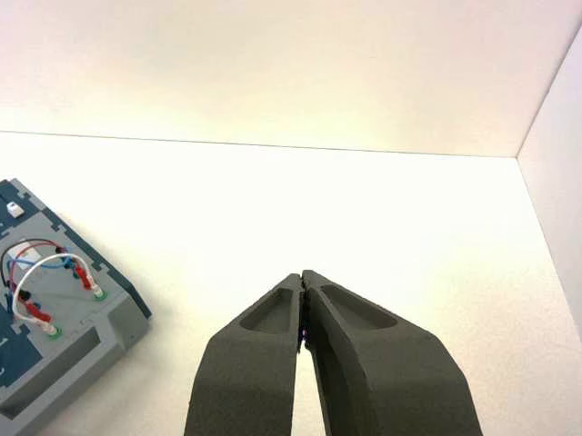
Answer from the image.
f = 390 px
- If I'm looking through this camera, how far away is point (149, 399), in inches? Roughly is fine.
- 17 in.
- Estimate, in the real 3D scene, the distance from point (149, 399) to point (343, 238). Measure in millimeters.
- 323 mm.
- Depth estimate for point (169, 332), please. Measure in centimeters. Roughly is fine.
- 48 cm.
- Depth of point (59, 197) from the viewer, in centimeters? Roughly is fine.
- 65 cm.
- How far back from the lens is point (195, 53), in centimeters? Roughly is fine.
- 60 cm.
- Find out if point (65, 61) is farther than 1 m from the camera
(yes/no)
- No.
